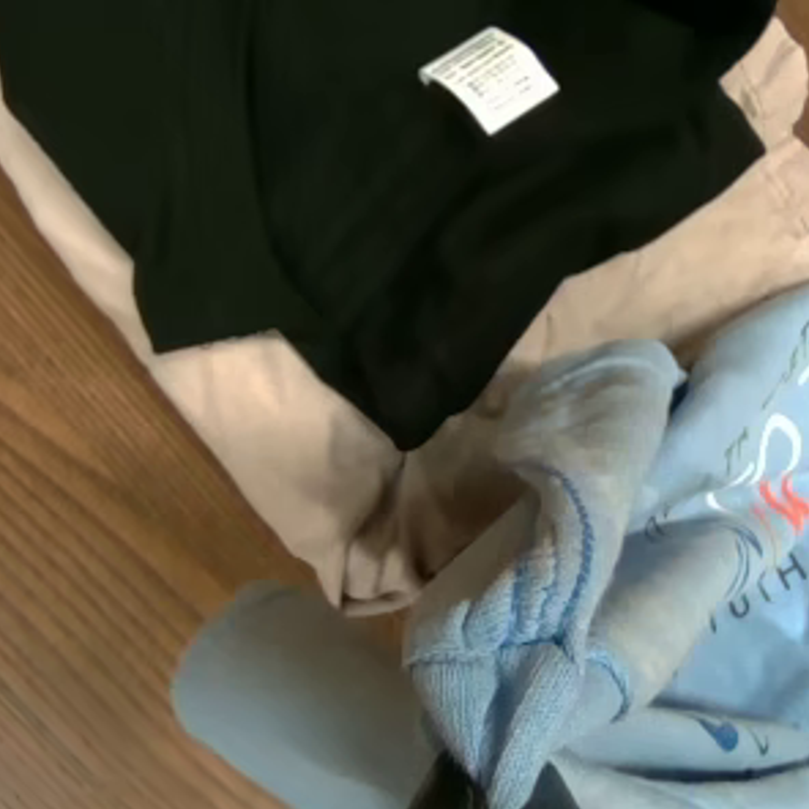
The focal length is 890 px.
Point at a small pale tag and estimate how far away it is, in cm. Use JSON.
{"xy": [493, 75], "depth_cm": 35.1}
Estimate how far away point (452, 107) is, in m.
0.34
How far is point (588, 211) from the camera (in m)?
0.34
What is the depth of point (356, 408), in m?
0.31
